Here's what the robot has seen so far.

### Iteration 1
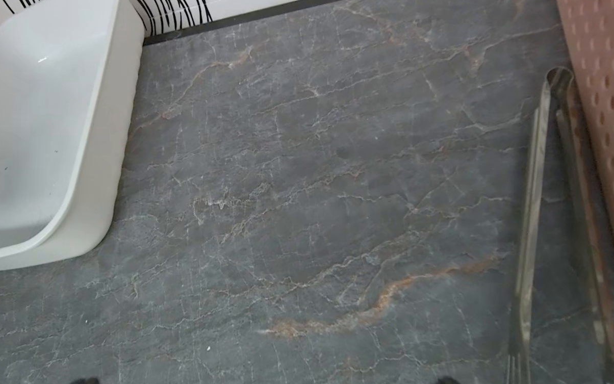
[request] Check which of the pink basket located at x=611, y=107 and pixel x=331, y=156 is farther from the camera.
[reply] Comparing how far the pink basket located at x=611, y=107 and pixel x=331, y=156 are from the camera, the farther is pixel x=331, y=156.
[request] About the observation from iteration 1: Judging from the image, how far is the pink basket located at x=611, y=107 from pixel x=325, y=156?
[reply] A string stretched from the pink basket located at x=611, y=107 to pixel x=325, y=156 would measure 0.182 meters.

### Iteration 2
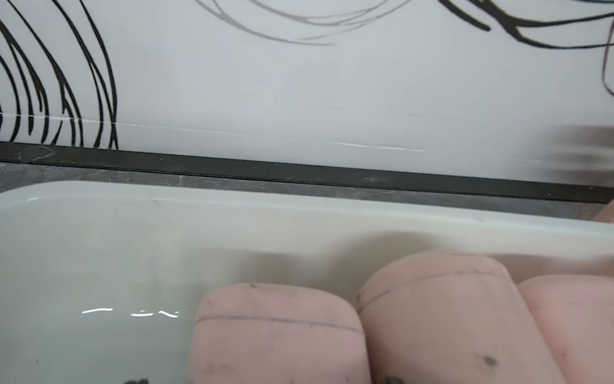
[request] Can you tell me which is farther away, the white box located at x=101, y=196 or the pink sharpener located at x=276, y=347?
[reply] Between the white box located at x=101, y=196 and the pink sharpener located at x=276, y=347, the object deeper in the scene is the white box.
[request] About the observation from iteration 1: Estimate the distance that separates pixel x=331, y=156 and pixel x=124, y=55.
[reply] The straight-line distance between pixel x=331, y=156 and pixel x=124, y=55 is 0.277 meters.
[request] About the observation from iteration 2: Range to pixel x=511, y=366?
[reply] Pixel x=511, y=366 sits 0.097 meters from the camera.
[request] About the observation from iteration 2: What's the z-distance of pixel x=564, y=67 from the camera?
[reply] Along the camera's viewing axis, pixel x=564, y=67 is 0.277 meters out.
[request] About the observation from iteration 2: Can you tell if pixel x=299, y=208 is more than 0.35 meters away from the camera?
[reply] nope
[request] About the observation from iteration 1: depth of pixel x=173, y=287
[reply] The scene depth at pixel x=173, y=287 is 0.293 meters.
